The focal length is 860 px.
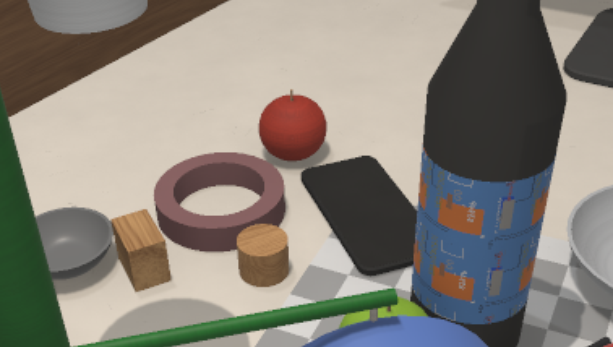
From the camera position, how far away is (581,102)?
0.851 meters

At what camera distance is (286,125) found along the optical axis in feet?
2.437

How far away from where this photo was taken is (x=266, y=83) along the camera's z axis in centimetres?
90.0

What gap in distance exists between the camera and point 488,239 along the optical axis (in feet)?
1.670

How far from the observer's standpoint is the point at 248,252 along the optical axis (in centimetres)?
62.7

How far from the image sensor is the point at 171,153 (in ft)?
2.609

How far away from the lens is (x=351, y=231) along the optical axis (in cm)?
68.0

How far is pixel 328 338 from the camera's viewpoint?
1.042 feet

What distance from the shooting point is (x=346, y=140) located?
80.6 cm
